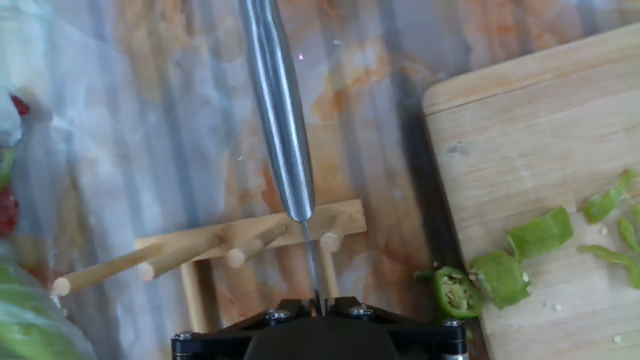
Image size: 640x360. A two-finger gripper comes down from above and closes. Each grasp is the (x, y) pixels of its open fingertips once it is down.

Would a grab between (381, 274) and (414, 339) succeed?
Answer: No

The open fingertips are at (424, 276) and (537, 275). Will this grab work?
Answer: Yes

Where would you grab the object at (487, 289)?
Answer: [[480, 229], [548, 295]]

